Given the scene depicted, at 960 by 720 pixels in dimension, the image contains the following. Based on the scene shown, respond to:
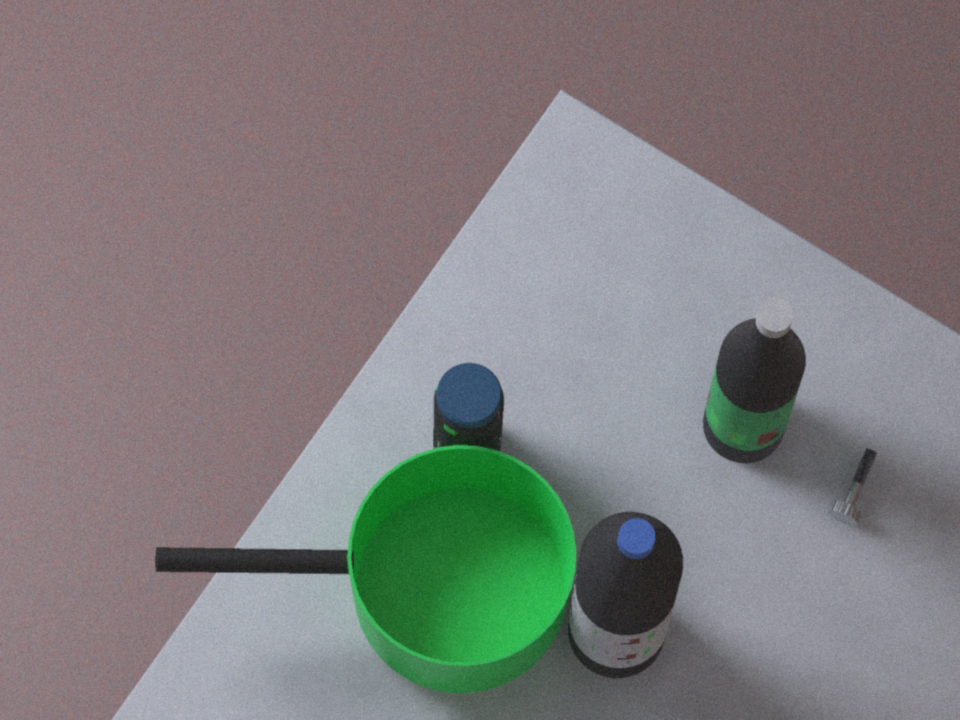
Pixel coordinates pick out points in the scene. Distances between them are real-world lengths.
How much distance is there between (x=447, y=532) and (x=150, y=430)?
0.886m

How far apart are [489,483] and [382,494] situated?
11.2 centimetres

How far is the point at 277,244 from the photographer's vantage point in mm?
4045

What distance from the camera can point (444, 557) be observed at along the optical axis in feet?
10.334

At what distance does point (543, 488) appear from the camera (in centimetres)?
307.0

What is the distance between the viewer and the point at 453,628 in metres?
3.128

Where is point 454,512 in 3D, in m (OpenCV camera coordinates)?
(-0.023, 0.139, 3.164)

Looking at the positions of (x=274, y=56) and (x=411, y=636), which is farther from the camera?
(x=274, y=56)

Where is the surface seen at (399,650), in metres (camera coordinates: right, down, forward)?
(-0.070, 0.253, 3.020)

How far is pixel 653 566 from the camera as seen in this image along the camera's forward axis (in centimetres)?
287.0

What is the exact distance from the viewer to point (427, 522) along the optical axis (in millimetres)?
3160

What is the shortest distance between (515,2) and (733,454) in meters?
1.124

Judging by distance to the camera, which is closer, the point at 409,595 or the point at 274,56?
the point at 409,595

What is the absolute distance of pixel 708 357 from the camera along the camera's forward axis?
322.0 centimetres

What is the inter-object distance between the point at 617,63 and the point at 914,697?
122.3 cm

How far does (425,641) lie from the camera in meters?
3.124

